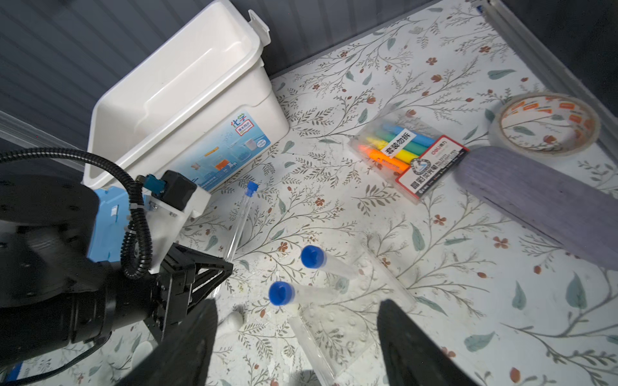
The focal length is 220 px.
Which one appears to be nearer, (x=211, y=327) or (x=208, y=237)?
(x=211, y=327)

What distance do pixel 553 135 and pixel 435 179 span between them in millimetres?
147

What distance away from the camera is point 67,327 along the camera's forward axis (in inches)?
6.35

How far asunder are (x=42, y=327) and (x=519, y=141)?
1.663 ft

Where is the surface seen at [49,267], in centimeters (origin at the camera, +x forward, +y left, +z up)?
(13.4, 15.4, -4.6)

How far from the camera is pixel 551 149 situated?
26.4 cm

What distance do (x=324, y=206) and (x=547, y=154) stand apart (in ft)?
0.88

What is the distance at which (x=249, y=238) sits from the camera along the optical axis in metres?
0.38

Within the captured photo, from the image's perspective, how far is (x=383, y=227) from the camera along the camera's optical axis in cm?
30.4

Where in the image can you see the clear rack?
[354,327]

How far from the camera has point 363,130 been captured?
1.198ft

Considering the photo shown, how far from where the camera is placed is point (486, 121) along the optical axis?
12.04 inches

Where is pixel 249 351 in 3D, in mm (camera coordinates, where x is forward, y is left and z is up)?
(307, 67, -218)

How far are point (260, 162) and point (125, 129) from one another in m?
0.29

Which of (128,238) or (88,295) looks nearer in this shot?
(88,295)

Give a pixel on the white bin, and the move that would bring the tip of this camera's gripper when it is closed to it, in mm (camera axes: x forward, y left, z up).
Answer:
(234, 110), offset (240, 96, 162)

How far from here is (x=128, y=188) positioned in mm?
203

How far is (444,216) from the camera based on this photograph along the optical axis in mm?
281

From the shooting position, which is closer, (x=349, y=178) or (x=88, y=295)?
(x=88, y=295)
